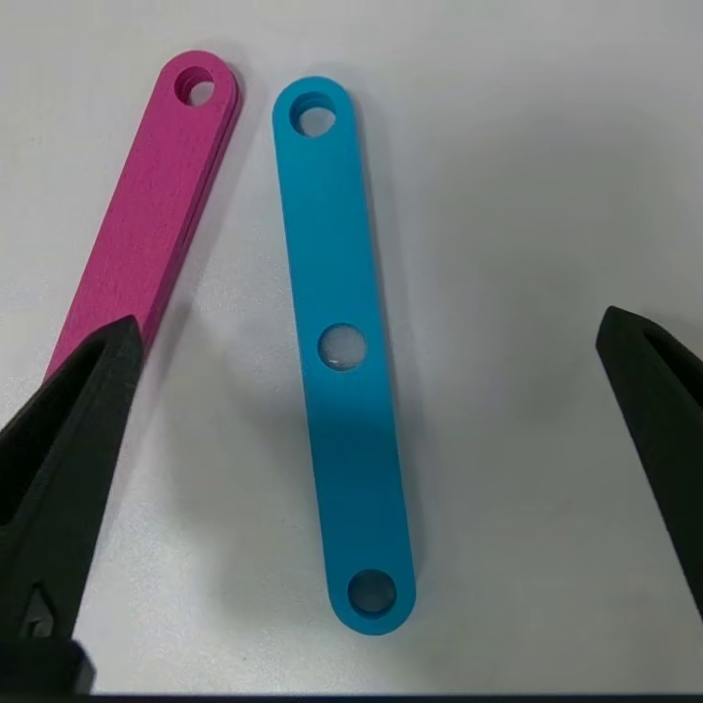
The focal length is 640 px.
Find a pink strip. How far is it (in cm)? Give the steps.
Position in the image: (171, 167)
Edges: (109, 207), (190, 237)
Span in pixels = √((190 - 109)² + (237 - 207)²) = 86 px
Physical span ≈ 1.9 cm
Depth = focal length × physical span / span in pixels = 640 × 1.9 / 86 = 14.1 cm
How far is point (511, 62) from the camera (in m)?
0.140
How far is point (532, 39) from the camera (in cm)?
14.0
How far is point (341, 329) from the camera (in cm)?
13.8
